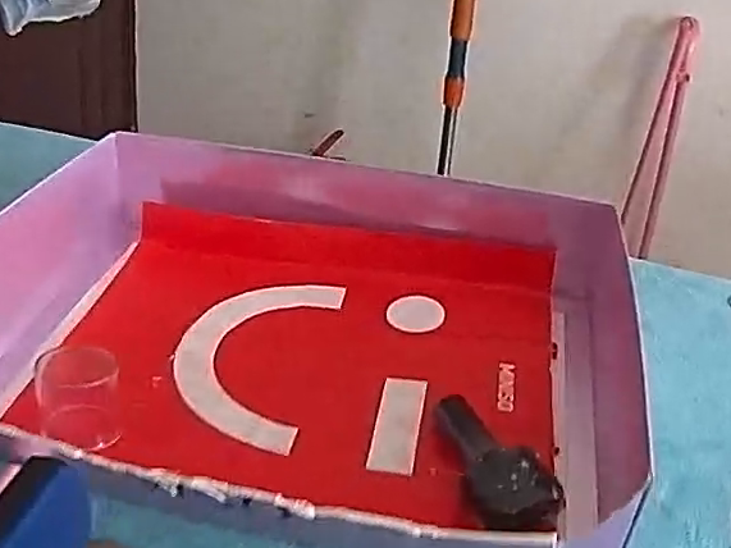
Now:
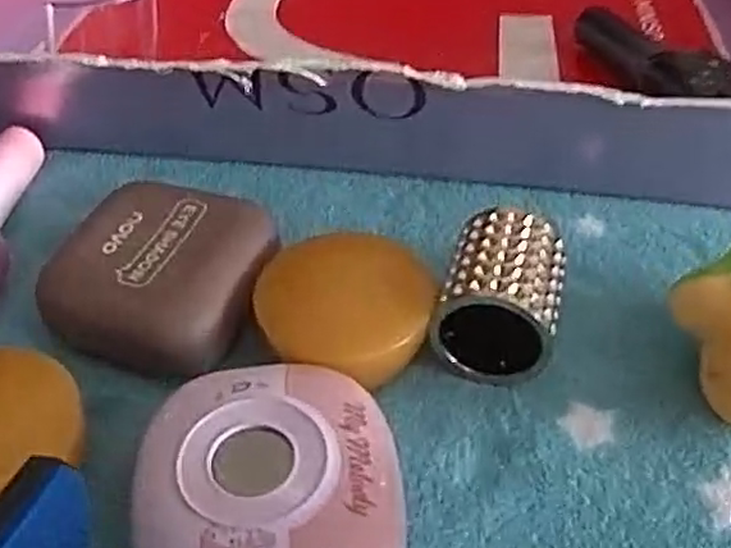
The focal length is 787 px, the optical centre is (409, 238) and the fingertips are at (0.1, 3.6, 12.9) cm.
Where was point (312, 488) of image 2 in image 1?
out of view
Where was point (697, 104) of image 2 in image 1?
[473, 536]
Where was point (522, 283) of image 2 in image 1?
out of view
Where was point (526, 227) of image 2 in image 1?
out of view
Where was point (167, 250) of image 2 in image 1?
out of view
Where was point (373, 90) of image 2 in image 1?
[255, 506]
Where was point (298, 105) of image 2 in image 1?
[208, 503]
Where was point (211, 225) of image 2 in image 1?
out of view
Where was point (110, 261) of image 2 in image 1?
out of view
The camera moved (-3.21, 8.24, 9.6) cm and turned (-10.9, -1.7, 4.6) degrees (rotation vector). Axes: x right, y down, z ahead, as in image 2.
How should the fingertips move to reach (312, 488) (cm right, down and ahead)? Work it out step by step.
In image 1: out of view, so can't triangulate
Estimated depth ≈ 11.3 cm
Right of the camera ≈ -1.5 cm
Down from the camera ≈ 3.7 cm
From the fingertips = (right, down, depth) - fingertips = (-1.5, 3.7, 11.3) - (0.1, 3.6, 12.9) = (-1.6, 0.1, -1.6) cm
If I closed now, would that point be between the fingertips? yes
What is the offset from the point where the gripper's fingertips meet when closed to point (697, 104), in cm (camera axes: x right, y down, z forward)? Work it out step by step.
In image 1: (473, 536)
Lens distortion: too large to triangulate
Estimated depth ≈ 17.4 cm
Right of the camera ≈ 6.7 cm
Down from the camera ≈ -3.2 cm
From the fingertips = (right, down, depth) - fingertips = (6.7, -3.2, 17.4) - (0.1, 3.6, 12.9) = (6.6, -6.8, 4.5) cm
If I closed now, would that point be between the fingertips? no
